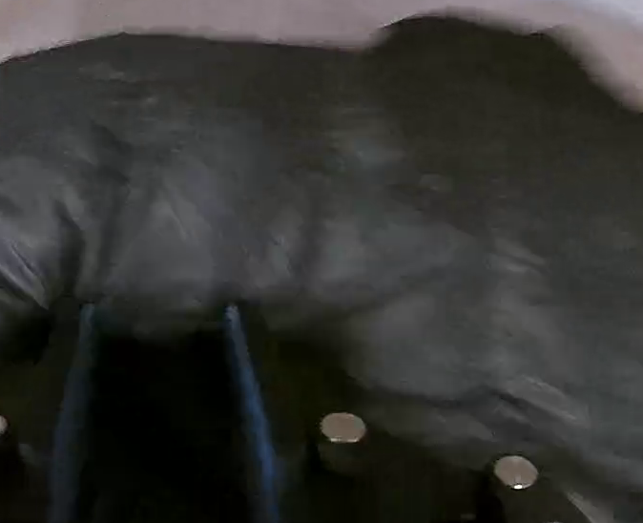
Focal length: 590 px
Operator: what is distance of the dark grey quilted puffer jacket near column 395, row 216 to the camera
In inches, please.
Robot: 5.8 inches
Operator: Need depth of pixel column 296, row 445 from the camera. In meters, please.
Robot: 0.082 meters
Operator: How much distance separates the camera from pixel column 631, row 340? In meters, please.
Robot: 0.153 meters
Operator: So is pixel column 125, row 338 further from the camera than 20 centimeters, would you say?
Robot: no
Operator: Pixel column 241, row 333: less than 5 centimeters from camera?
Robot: no
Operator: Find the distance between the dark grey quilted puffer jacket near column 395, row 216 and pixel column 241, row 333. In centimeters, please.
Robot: 5.5 centimeters
